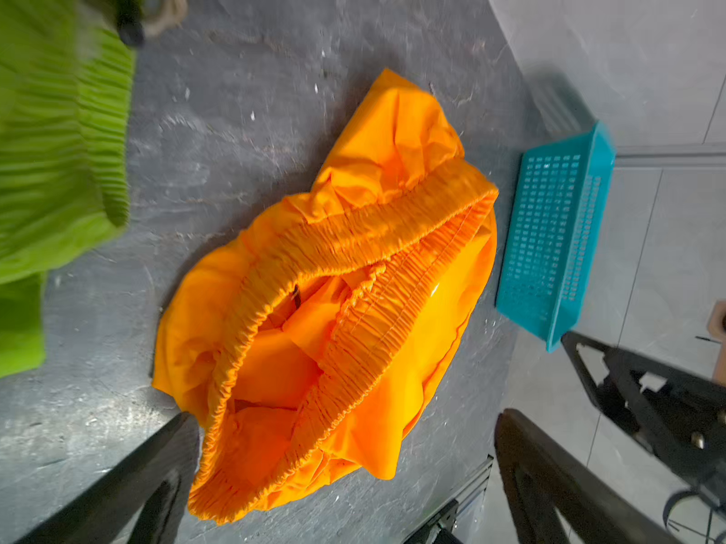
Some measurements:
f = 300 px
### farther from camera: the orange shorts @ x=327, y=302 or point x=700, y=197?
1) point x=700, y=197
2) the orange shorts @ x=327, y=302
1

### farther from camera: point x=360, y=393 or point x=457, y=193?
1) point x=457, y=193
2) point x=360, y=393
1

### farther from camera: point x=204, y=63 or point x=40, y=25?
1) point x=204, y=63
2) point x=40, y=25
1

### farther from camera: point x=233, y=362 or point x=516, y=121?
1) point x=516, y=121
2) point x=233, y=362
1

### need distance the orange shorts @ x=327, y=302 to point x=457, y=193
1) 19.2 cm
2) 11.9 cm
2

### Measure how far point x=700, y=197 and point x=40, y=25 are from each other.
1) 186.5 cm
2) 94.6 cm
2

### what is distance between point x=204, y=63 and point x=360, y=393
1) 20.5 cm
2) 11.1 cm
1

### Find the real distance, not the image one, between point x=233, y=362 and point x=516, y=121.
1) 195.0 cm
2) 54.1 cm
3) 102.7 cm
2

